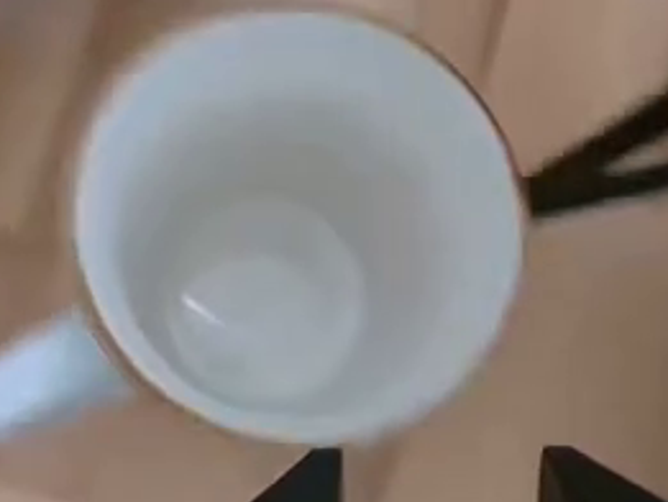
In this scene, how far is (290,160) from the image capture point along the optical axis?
7.08 inches

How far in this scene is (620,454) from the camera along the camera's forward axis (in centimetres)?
29.9

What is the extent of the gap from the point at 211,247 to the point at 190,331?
1.8cm

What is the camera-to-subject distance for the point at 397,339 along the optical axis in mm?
174

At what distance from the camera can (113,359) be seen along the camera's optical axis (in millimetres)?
167

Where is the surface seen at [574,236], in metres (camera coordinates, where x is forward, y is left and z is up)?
(0.313, -0.092, 0.005)

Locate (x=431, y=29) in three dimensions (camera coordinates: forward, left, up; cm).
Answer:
(31.9, -3.7, 8.2)

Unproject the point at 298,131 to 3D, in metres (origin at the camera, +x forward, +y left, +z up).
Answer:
(0.181, 0.007, 0.025)

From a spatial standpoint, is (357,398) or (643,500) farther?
(357,398)

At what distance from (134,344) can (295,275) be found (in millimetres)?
36

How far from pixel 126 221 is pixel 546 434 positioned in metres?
0.189

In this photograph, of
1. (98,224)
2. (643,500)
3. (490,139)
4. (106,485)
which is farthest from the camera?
(106,485)

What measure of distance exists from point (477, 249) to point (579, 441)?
5.85 inches

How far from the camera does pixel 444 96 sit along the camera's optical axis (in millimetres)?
188

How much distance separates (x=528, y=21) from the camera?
328 mm

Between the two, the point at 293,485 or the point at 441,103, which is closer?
the point at 293,485

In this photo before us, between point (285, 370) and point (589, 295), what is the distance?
0.176 meters

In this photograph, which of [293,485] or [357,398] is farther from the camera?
[357,398]

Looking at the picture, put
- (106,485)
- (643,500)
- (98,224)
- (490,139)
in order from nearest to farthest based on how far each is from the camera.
(643,500)
(98,224)
(490,139)
(106,485)

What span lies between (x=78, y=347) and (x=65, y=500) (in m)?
0.112

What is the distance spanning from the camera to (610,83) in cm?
32.9

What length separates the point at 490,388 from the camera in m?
0.295

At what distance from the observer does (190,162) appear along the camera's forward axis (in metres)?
0.174
